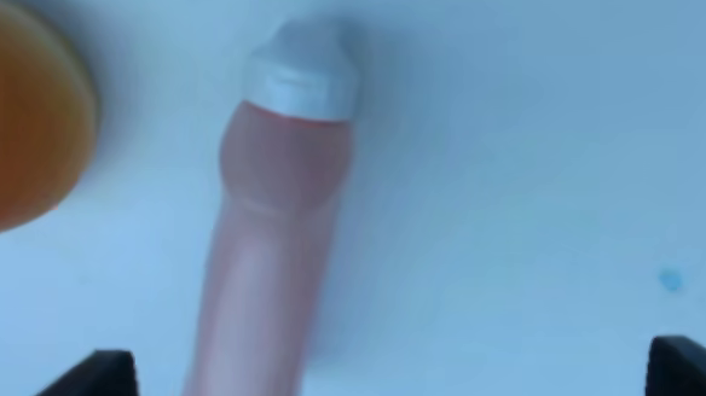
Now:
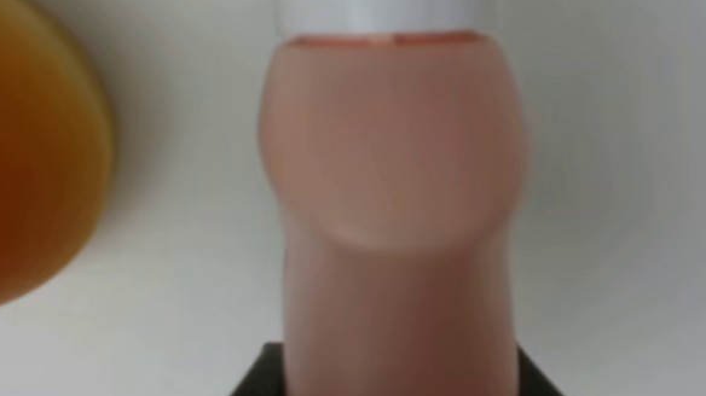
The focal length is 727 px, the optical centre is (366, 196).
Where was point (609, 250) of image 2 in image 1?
[438, 220]
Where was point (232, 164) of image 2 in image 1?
[166, 141]
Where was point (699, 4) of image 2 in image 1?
[502, 51]
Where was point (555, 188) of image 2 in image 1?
[400, 174]
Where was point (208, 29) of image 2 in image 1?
[151, 43]
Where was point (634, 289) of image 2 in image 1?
[455, 249]
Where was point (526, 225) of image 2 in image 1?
[379, 198]
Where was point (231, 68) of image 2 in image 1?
[167, 71]
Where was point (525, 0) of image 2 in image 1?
[379, 39]
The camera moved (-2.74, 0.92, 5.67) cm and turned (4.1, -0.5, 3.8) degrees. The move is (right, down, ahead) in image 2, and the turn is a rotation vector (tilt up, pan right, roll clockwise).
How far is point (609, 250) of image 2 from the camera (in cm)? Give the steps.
Same point in image 1: (438, 220)
Lens distortion: small
Without the rotation = (438, 220) rotated by (-4.1, 0.5, -3.8) degrees = (448, 267)
Shift in x = 448 - 609 = -161 px
Pixels from centre = 448 - 366 = 82 px
Depth = (focal length × move right - pixels from centre × move ahead) / shift = (727 × (-2.74) - 82 × 5.67) / (-161) = (-1991.98 - 464.94) / (-161) = -2456.92 / (-161) = 15.3 cm
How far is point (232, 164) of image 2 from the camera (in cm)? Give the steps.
Same point in image 1: (166, 141)
Lens distortion: small
Without the rotation = (166, 141) rotated by (-4.1, 0.5, -3.8) degrees = (172, 206)
Shift in x = 172 - 232 = -60 px
Pixels from centre = 172 - 366 = -194 px
Depth = (focal length × move right - pixels from centre × move ahead) / shift = (727 × (-2.74) - (-194) × 5.67) / (-60) = (-1991.98 - (-1099.98)) / (-60) = -892 / (-60) = 14.9 cm
